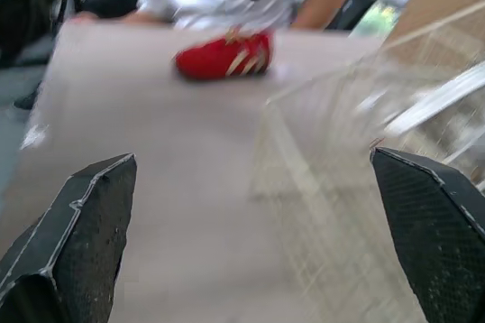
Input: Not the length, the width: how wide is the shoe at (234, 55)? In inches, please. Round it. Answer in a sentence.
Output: I'd put it at 2 inches.
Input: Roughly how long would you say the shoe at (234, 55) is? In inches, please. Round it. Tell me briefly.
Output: Best guess, 6 inches.
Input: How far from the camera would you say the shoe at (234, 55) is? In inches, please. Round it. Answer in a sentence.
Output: It's roughly 20 inches from the lens.
